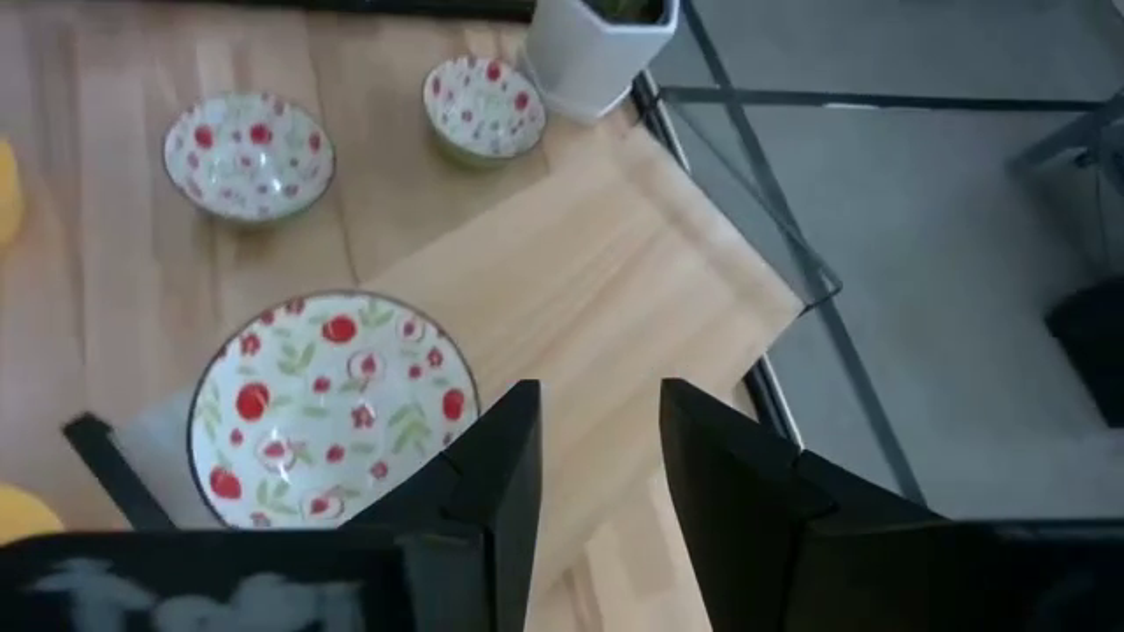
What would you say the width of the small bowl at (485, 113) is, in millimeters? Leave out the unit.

113

